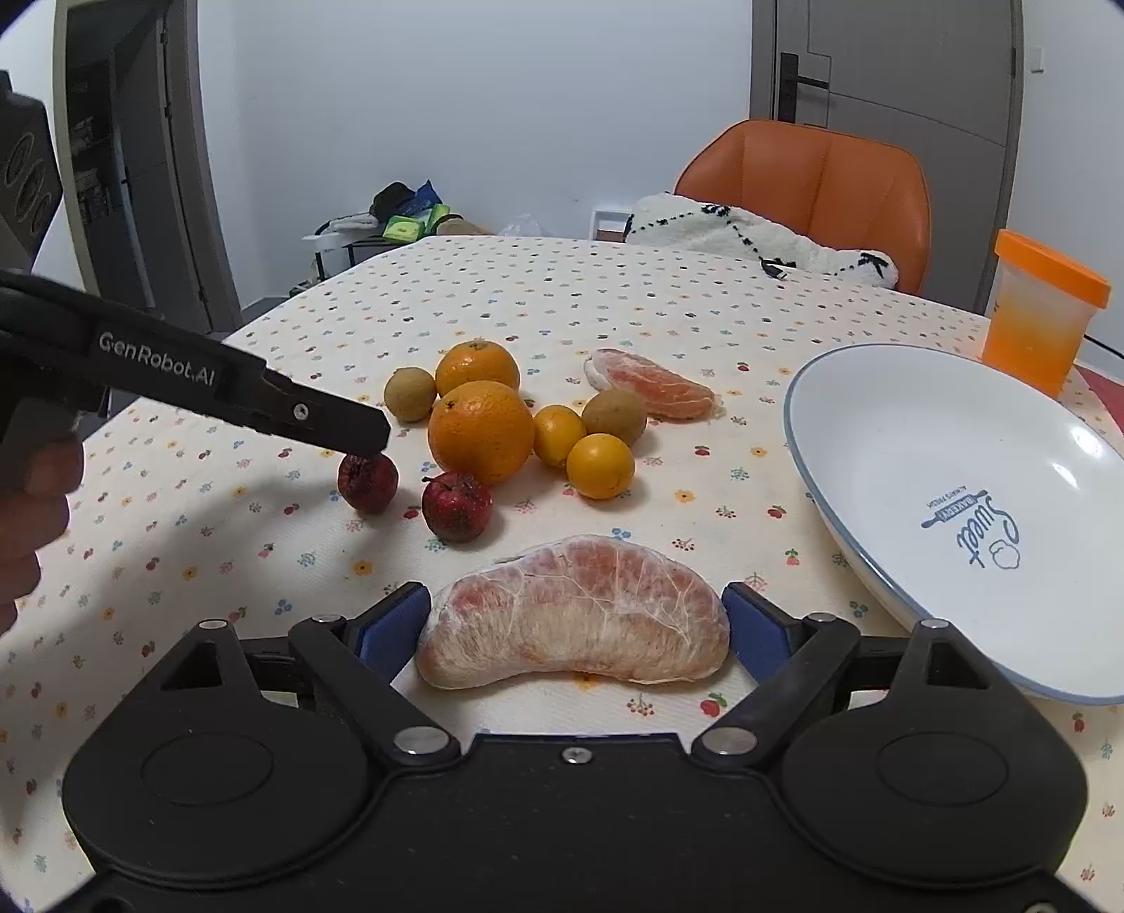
I'm curious how wide the pomelo wedge seen at 574,622 is. (Use "absent" if it's out of view.) -> 4.0 cm
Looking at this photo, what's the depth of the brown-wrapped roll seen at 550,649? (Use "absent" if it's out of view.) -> absent
